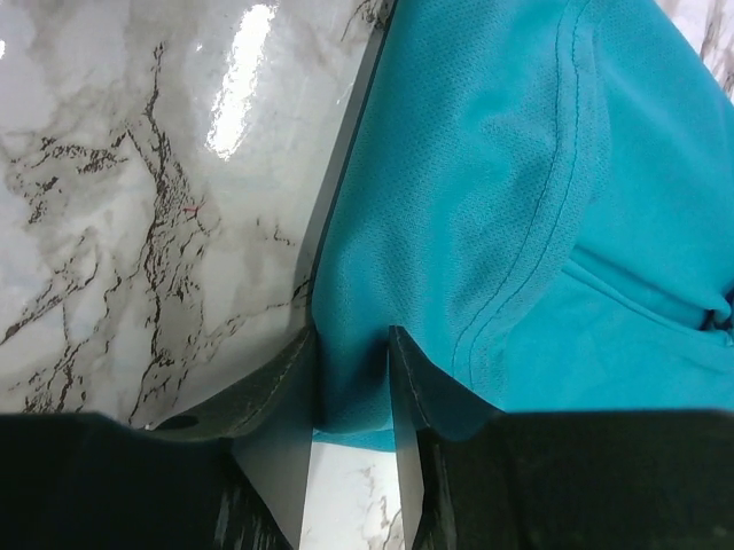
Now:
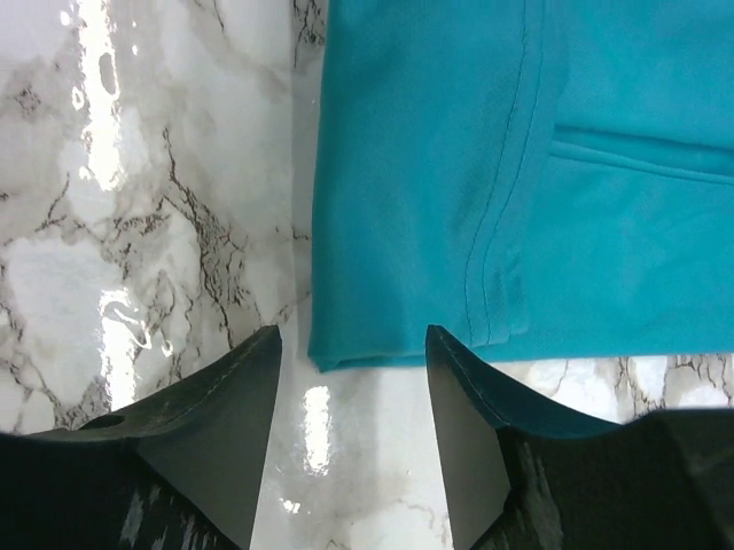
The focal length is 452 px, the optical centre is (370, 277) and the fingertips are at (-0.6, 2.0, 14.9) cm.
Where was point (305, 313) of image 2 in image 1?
[258, 330]
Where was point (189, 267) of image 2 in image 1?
[132, 235]
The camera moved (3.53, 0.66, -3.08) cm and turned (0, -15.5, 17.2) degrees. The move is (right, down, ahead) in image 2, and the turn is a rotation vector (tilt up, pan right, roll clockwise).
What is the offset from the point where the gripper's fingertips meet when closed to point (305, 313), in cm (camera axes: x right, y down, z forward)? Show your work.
Same point in image 1: (258, 330)
Lens distortion: small
Without the rotation = (258, 330) rotated by (0, 15.5, -17.2) degrees = (401, 341)
Disparity in x = 401 − 305 = 96 px
Pixels from centre = 401 − 370 = 31 px
Depth = (focal length × move right − pixels from centre × move ahead) ÷ disparity = (452 × 3.53 − 31 × (-3.08)) ÷ 96 = (1595.56 − (-95.48)) ÷ 96 = 1691.04 ÷ 96 = 17.6 cm
Right of the camera = (x − centre x) × depth ÷ focal length = (305 − 370) × 17.6 ÷ 452 = -2.5 cm
Down from the camera = (y − centre y) × depth ÷ focal length = (313 − 277) × 17.6 ÷ 452 = 1.4 cm
From the fingertips = (right, down, depth) − fingertips = (-2.5, 1.4, 17.6) − (-0.6, 2.0, 14.9) = (-1.9, -0.6, 2.7) cm
If I closed now, would that point be between the fingertips? no
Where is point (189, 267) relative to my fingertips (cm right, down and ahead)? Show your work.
Same point in image 1: (132, 235)
Lens distortion: small
Without the rotation = (132, 235) rotated by (0, 15.5, -17.2) degrees = (269, 287)
Disparity in x = 269 − 189 = 80 px
Pixels from centre = 269 − 370 = -101 px
Depth = (focal length × move right − pixels from centre × move ahead) ÷ disparity = (452 × 3.53 − (-101) × (-3.08)) ÷ 80 = (1595.56 − 311.08) ÷ 80 = 1284.48 ÷ 80 = 16.1 cm
Right of the camera = (x − centre x) × depth ÷ focal length = (189 − 370) × 16.1 ÷ 452 = -6.4 cm
Down from the camera = (y − centre y) × depth ÷ focal length = (267 − 277) × 16.1 ÷ 452 = -0.4 cm
From the fingertips = (right, down, depth) − fingertips = (-6.4, -0.4, 16.1) − (-0.6, 2.0, 14.9) = (-5.8, -2.4, 1.2) cm
If I closed now, would that point be between the fingertips? no
